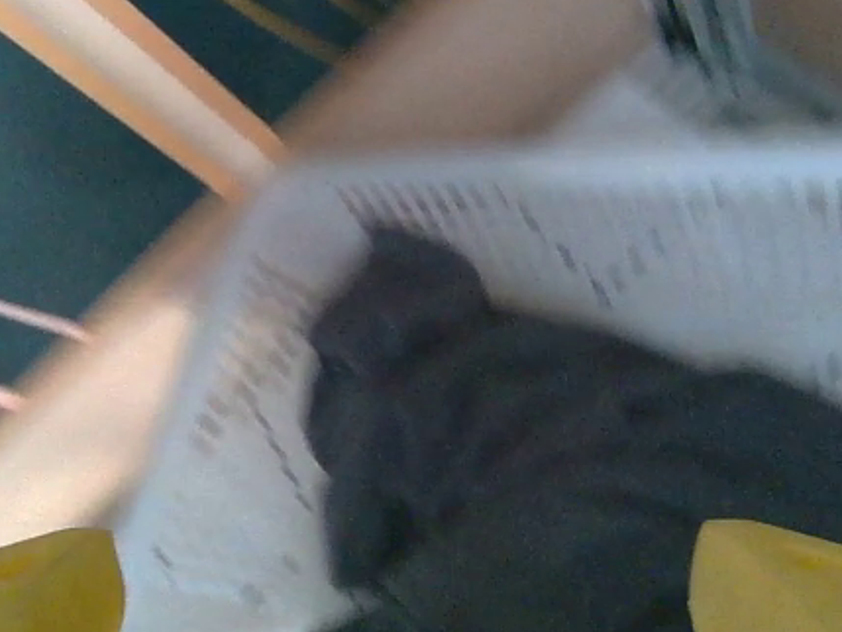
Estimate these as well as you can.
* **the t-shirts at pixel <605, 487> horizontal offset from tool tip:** Right 8 centimeters.
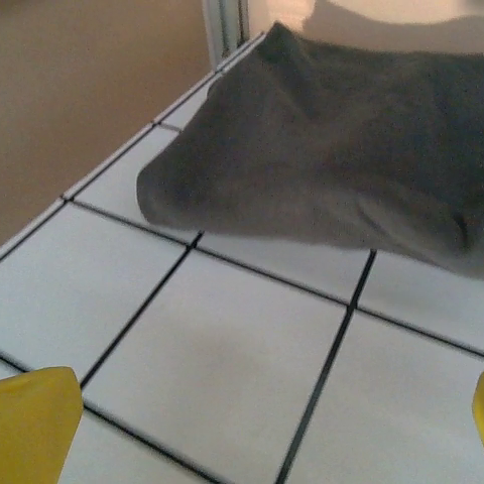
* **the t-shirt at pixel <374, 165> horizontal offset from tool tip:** Right 5 centimeters.
